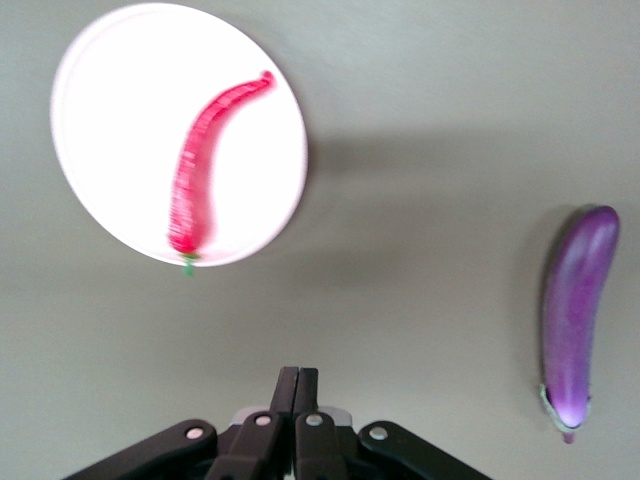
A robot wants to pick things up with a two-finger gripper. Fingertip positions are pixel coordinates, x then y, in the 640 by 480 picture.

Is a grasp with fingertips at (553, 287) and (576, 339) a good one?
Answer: No

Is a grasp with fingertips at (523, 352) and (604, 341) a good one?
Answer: Yes

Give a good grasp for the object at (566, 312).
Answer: [[530, 341], [598, 337]]

